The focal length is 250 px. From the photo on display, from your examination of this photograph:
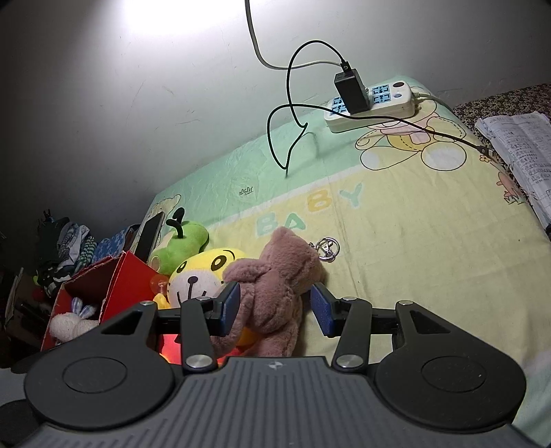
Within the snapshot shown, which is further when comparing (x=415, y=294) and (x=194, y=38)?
(x=194, y=38)

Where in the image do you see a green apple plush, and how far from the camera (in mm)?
(182, 241), 364 mm

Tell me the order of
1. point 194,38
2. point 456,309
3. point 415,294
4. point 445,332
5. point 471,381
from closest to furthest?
1. point 471,381
2. point 445,332
3. point 456,309
4. point 415,294
5. point 194,38

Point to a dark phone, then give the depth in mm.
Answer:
[149, 234], 553 mm

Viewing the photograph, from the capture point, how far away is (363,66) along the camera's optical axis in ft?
1.508

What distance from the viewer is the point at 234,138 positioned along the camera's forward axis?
60.7cm

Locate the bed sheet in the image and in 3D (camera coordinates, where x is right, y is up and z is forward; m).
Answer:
(395, 241), at (0.126, -0.018, 0.255)

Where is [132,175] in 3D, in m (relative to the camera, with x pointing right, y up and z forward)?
(-0.445, 0.149, 0.685)

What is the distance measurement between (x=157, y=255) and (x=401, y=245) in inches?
12.52

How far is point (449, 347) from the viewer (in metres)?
0.055

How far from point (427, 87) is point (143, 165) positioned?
78.5 centimetres

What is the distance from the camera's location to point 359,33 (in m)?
0.405

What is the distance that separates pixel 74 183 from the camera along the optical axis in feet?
2.295

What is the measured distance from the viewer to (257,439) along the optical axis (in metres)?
0.033

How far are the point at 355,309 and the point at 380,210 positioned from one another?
8.98 inches

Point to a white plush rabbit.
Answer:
(69, 322)

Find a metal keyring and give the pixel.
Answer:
[325,248]

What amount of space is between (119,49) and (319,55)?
0.461 metres

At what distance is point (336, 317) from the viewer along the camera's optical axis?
95 mm

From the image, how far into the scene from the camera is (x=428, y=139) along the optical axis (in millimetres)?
314

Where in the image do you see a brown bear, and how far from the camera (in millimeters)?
(279,286), 228 millimeters

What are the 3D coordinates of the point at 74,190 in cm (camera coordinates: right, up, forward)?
(-74.5, 12.3, 72.1)

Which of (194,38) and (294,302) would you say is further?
(194,38)
